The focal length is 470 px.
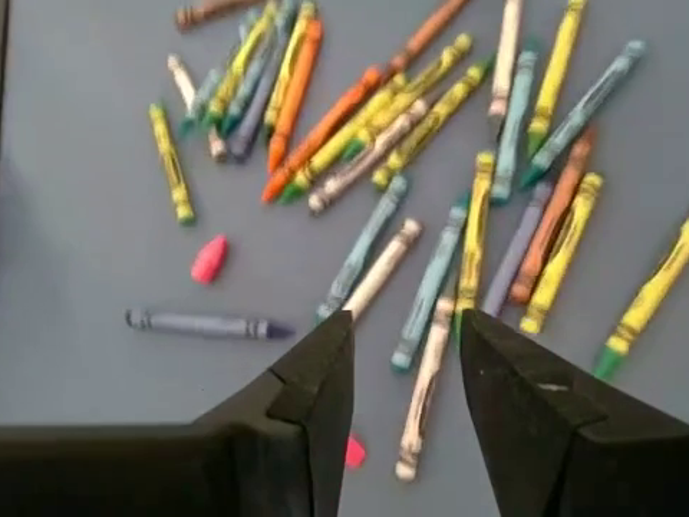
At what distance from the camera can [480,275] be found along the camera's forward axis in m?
0.211

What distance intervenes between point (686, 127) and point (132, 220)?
0.945 ft

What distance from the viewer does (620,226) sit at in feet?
0.661

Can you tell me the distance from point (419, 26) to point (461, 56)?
32 mm

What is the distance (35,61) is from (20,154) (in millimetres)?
72

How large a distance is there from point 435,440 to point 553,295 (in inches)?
3.16

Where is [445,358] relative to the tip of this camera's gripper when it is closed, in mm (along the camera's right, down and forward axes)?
(30, 27, 99)

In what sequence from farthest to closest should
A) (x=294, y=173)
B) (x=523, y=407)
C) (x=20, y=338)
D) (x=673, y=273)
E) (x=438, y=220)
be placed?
(x=20, y=338) > (x=294, y=173) > (x=438, y=220) > (x=673, y=273) > (x=523, y=407)

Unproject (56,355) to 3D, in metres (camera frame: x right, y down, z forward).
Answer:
(-0.159, 0.054, 0.265)

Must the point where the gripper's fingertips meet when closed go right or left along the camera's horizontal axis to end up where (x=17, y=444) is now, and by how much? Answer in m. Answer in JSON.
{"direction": "left", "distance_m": 0.040}

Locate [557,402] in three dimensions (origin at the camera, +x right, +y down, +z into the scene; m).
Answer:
(0.030, 0.020, 0.064)

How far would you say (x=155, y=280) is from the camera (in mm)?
259

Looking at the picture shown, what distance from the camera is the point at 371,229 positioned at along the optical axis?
0.746 feet

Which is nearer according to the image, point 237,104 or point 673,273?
point 673,273

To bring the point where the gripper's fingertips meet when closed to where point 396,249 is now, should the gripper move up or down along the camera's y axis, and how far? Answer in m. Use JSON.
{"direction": "up", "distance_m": 0.022}

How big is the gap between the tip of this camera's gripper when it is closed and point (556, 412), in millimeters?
48

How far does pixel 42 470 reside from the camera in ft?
0.118

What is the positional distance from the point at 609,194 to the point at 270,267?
0.542 feet

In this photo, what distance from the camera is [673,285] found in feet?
0.624

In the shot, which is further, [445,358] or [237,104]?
[237,104]

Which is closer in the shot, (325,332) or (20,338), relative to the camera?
(325,332)

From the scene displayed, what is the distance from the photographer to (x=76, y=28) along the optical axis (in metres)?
0.329

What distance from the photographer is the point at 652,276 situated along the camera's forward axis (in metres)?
0.192

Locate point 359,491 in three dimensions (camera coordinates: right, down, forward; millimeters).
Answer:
(7, 101, 204)

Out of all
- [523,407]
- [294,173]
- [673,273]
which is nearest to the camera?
[523,407]

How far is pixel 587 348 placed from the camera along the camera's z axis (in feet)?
0.634

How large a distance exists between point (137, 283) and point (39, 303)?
0.215ft
